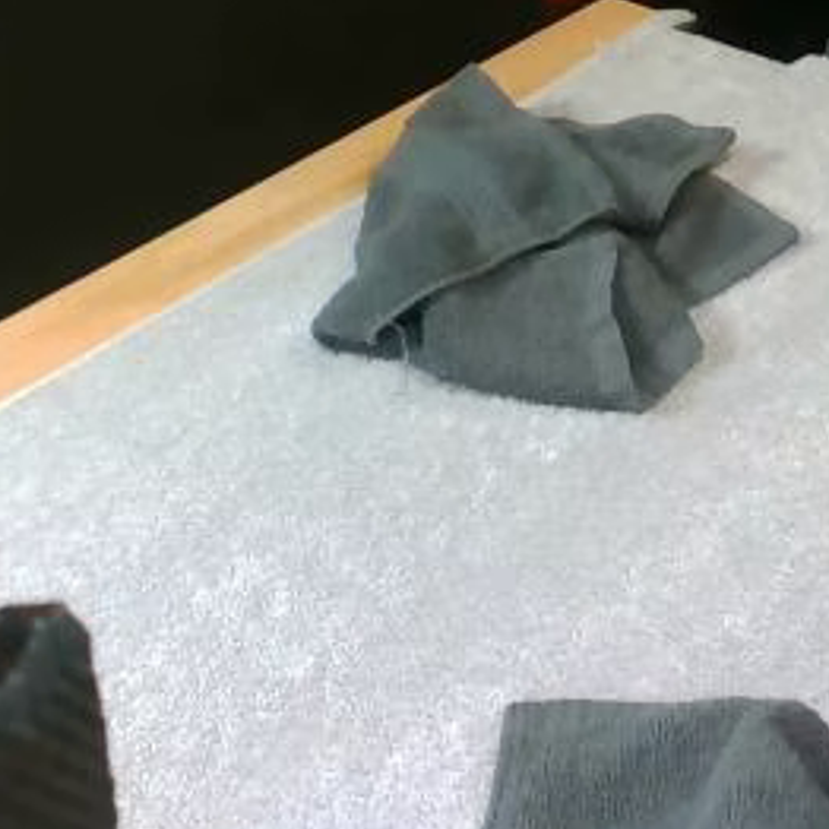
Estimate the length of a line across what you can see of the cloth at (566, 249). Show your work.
True size ≈ 15.3 cm
Edge pixels: (367, 201), (724, 288)
Size in the image = √((724 - 367)² + (288 - 201)²) = 367 px
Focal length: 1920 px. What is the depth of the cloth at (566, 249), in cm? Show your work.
Distance from the camera = focal length · true size / size in the image = 1920 · 15.3 / 367 = 80.0 cm
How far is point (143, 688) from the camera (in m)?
0.595
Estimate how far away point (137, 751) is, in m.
0.572
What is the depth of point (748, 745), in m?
0.549
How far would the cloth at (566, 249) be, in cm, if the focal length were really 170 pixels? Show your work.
Distance from the camera = focal length · true size / size in the image = 170 · 15.3 / 367 = 7.1 cm
